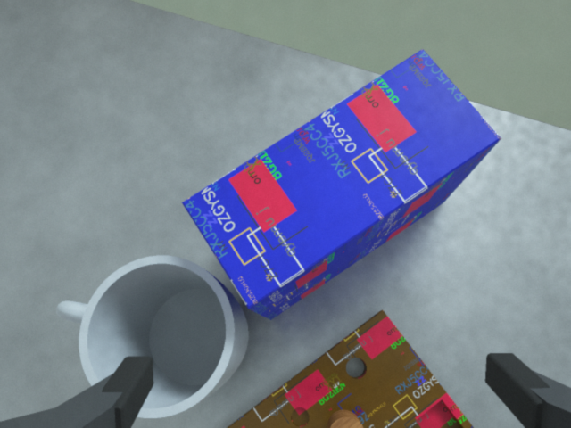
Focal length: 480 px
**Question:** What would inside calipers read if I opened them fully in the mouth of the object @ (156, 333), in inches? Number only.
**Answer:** 3

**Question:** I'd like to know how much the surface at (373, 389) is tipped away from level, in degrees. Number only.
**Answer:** 0

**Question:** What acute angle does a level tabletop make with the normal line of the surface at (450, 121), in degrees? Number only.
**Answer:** 90

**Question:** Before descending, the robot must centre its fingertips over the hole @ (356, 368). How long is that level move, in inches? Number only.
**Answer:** 1

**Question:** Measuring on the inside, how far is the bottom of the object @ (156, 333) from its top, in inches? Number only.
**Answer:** 3

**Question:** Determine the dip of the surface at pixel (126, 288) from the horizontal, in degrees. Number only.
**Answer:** 89

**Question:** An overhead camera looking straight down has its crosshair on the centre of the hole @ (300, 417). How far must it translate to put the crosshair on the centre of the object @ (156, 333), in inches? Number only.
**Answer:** 3

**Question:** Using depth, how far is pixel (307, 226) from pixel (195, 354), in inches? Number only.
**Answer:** 6

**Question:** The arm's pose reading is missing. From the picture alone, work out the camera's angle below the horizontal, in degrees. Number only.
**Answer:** 74

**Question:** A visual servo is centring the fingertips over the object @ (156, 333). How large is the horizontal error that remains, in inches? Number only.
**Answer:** 3

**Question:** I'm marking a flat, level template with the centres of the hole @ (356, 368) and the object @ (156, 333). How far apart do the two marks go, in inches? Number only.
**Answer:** 4

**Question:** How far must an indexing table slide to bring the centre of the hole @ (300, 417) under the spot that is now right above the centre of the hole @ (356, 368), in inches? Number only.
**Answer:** 2

